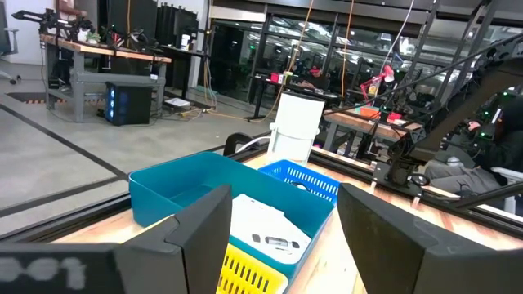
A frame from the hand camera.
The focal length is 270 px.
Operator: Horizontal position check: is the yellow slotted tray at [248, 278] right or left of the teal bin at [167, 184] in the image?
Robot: right
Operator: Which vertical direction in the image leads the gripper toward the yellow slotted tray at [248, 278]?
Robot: down
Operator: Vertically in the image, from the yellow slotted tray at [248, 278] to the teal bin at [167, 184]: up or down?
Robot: up
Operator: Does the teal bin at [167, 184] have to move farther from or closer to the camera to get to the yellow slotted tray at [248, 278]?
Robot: closer
